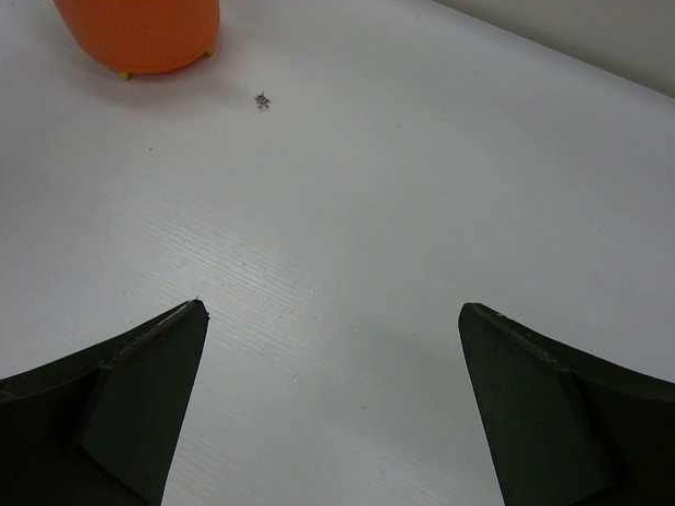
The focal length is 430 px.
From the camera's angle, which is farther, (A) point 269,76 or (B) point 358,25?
(B) point 358,25

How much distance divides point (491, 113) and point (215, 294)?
1.098 ft

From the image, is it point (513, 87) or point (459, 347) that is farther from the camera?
point (513, 87)

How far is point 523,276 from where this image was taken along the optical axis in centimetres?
36.8

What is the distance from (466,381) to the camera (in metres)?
0.322

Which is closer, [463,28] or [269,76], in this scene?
[269,76]

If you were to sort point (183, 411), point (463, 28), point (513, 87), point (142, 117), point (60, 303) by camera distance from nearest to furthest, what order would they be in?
point (183, 411) → point (60, 303) → point (142, 117) → point (513, 87) → point (463, 28)

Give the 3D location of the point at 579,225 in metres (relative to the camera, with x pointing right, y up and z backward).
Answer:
(0.224, 0.026, -0.399)

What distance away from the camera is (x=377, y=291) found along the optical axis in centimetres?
34.7

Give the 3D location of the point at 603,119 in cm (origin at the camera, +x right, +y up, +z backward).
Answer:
(28.9, 14.5, -46.6)

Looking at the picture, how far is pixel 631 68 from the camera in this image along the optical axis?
0.501 m

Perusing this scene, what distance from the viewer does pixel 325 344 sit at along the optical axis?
32.4 centimetres

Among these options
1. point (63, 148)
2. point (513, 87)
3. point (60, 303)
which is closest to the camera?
point (60, 303)

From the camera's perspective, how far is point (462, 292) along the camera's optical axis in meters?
0.355

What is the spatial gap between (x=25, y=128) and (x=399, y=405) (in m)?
0.405

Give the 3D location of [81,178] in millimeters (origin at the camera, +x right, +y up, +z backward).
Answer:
(-222, 65, -365)

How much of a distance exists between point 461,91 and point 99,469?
473 millimetres

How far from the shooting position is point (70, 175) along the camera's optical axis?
1.200 ft

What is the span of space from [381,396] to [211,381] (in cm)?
12.2

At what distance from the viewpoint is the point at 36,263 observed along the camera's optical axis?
327mm

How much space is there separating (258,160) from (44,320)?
21.4cm

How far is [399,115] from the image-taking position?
43.7cm

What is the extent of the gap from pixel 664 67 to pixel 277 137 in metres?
0.446
